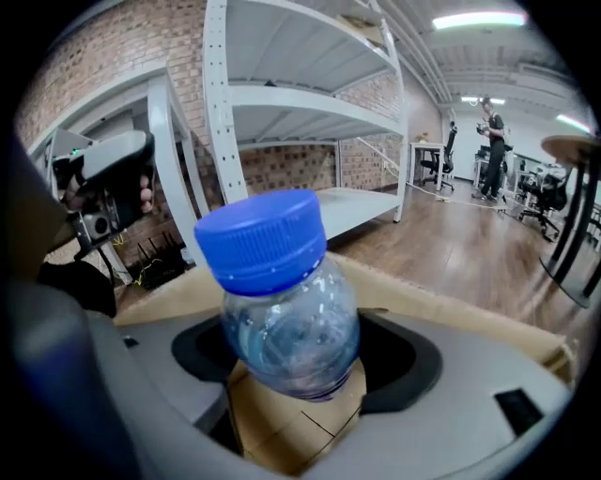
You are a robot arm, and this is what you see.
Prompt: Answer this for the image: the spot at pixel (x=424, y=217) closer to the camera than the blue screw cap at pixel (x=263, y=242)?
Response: No

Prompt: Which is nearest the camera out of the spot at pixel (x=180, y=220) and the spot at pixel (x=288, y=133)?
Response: The spot at pixel (x=180, y=220)

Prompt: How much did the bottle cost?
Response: The photo doesn't show what the bottle cost, so I can't tell.

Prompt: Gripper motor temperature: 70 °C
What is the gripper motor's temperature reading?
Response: The gripper motor's temperature reads 70 °C.

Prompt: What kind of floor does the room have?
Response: A brown wood-look floor

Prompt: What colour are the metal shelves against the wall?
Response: White

